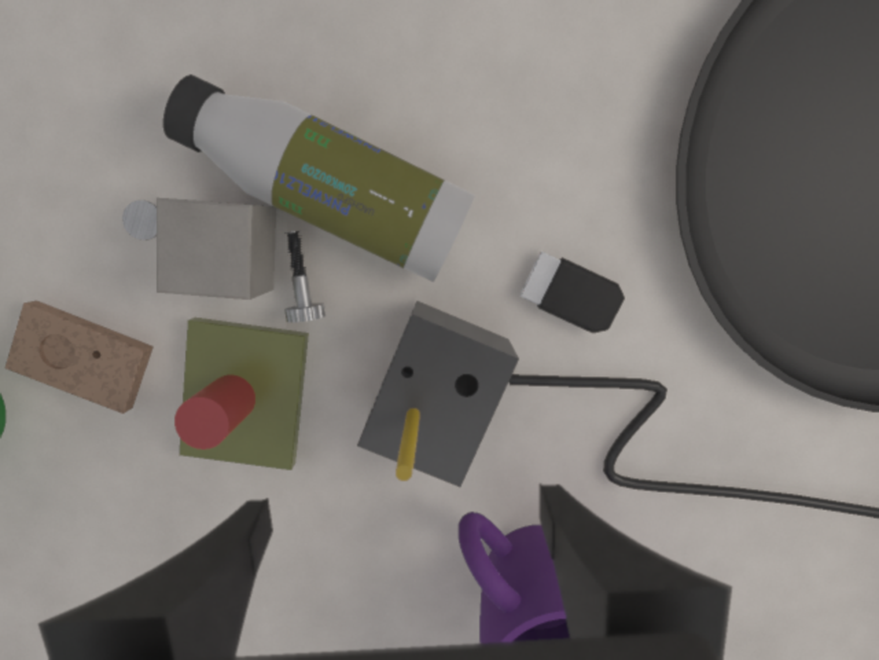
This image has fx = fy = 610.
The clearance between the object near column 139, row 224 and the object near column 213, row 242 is 15 mm.
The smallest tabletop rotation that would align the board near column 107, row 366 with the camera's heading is 70°.
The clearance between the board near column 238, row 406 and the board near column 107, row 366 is 20 mm.
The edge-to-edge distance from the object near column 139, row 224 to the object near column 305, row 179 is 38 mm.
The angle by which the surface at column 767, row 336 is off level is 21°.
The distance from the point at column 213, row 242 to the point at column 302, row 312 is 52 mm.
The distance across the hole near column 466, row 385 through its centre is 11 mm.
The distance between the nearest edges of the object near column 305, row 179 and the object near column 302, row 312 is 9 mm.
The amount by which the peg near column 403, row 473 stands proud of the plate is 64 mm.
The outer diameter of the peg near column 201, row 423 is 24 mm.
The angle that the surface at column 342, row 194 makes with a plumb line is 82°.
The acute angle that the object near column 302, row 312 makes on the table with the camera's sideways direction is 83°.
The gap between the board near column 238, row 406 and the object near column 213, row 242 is 17 mm.
